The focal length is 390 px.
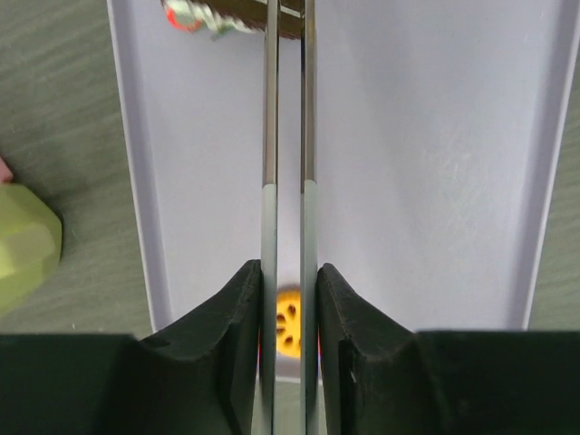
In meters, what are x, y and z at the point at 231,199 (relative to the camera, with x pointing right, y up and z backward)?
(-0.034, 0.010, -0.229)

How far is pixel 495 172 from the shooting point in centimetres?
20.2

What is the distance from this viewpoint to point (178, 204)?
0.772 feet

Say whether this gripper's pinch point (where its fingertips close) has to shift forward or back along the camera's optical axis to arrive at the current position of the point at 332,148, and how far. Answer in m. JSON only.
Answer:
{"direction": "forward", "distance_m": 0.063}

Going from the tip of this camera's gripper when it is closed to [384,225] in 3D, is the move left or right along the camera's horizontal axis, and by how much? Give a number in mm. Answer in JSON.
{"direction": "right", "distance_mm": 54}

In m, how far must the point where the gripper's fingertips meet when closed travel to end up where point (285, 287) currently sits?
0.09

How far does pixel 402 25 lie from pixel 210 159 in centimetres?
12.2

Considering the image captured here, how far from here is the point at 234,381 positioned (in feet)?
0.27

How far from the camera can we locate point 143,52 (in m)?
0.21

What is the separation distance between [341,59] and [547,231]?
143 mm

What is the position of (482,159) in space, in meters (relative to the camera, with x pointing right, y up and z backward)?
(0.100, 0.030, -0.201)

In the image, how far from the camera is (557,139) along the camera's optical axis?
18.7cm

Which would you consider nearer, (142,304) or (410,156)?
(410,156)

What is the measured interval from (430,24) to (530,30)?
4.6 centimetres

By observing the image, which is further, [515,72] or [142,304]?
[142,304]

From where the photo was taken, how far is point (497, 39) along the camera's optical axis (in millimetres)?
185

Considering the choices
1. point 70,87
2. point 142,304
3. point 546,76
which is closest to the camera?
point 546,76

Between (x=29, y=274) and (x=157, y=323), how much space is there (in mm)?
78

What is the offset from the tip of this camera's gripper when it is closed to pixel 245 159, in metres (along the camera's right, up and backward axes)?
(-0.024, 0.053, -0.072)

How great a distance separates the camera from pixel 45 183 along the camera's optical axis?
24.9 cm

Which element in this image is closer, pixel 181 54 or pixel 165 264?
pixel 181 54

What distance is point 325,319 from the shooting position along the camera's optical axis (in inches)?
4.09

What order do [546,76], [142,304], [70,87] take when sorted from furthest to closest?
[142,304], [70,87], [546,76]

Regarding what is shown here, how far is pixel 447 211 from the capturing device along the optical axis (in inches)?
8.31

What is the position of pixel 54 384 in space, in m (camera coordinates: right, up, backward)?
(-0.019, -0.014, -0.032)

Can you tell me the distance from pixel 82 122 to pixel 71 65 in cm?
3.2

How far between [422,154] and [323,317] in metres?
0.13
